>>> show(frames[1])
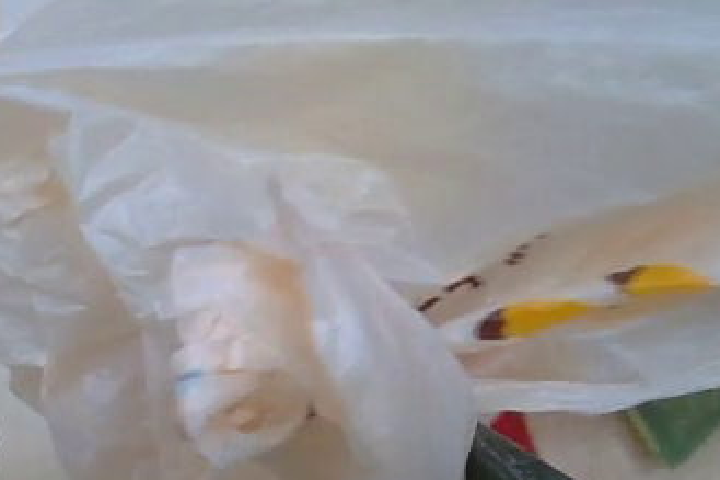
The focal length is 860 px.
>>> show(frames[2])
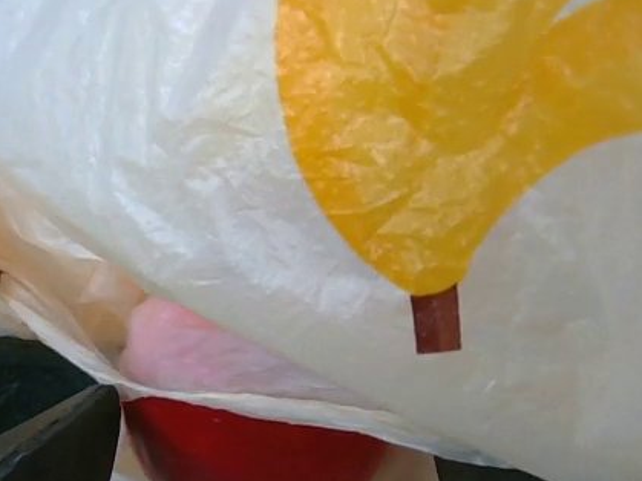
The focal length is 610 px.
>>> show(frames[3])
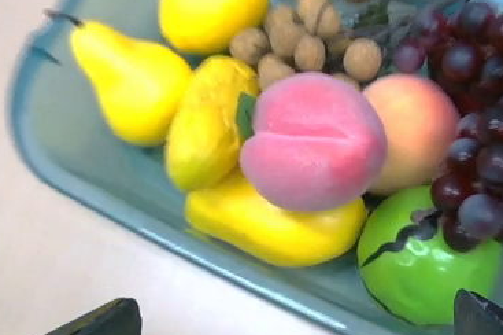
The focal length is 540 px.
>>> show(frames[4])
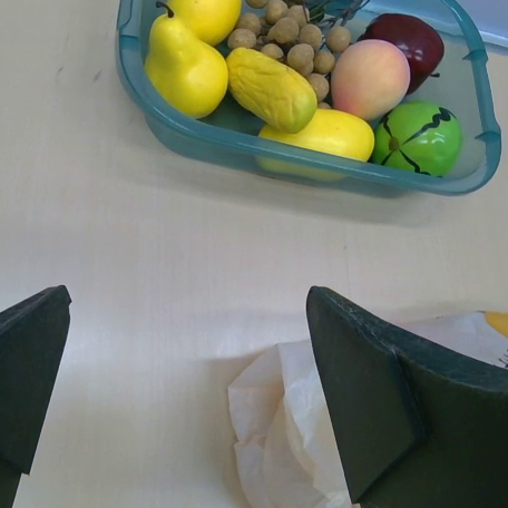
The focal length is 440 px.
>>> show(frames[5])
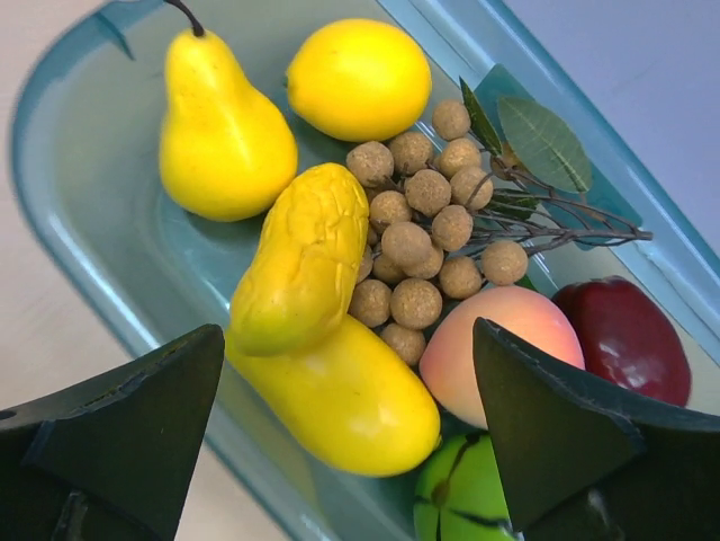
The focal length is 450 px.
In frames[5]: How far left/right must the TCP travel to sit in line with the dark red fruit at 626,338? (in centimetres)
Approximately 13.6cm right.
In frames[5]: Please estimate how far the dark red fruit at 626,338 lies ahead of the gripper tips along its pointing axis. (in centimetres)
Approximately 3.4cm.
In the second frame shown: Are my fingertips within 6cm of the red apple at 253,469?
yes
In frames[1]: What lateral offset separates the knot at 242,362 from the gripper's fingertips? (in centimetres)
About 0.6cm right, I think.
